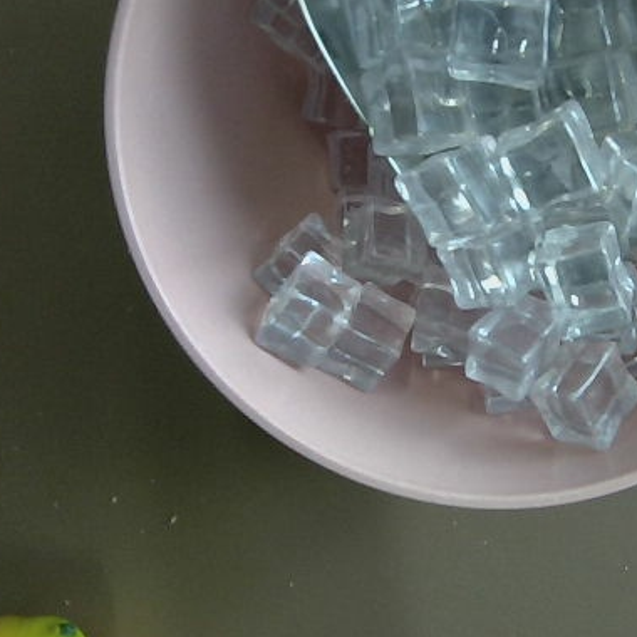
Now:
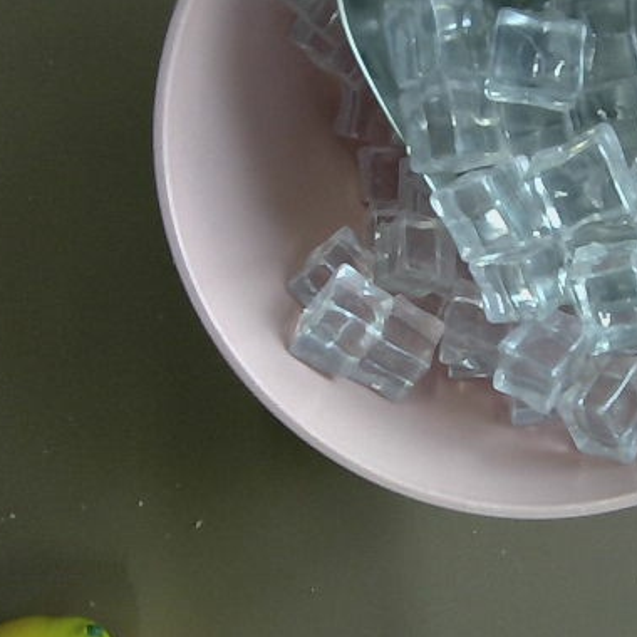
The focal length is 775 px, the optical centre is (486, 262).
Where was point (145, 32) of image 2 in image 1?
[107, 18]
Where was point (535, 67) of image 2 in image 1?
[495, 43]
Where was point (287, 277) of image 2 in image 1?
[253, 265]
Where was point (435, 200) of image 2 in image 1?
[399, 183]
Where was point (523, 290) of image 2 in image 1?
[492, 275]
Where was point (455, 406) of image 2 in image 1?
[429, 395]
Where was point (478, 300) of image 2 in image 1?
[448, 287]
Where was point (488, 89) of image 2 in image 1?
[451, 67]
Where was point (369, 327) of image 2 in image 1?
[336, 316]
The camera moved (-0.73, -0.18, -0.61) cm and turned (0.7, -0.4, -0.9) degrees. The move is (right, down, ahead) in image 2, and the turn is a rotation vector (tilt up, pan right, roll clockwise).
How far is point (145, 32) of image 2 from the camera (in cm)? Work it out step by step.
Same point in image 1: (107, 18)
Lens distortion: small
Without the rotation = (107, 18) rotated by (-0.7, 0.4, 0.9) degrees = (119, 23)
Shift in x = 119 - 145 = -26 px
Pixels from centre = 119 - 486 = -367 px
Depth = (focal length × move right - pixels from centre × move ahead) / shift = (775 × (-0.73) - (-367) × (-0.61)) / (-26) = (-565.75 - 223.87) / (-26) = -789.62 / (-26) = 30.4 cm
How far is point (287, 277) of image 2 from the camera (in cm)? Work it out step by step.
Same point in image 1: (253, 265)
Lens distortion: small
Without the rotation = (253, 265) rotated by (-0.7, 0.4, 0.9) degrees = (259, 271)
Shift in x = 259 - 287 = -28 px
Pixels from centre = 259 - 486 = -227 px
Depth = (focal length × move right - pixels from centre × move ahead) / shift = (775 × (-0.73) - (-227) × (-0.61)) / (-28) = (-565.75 - 138.47) / (-28) = -704.22 / (-28) = 25.2 cm
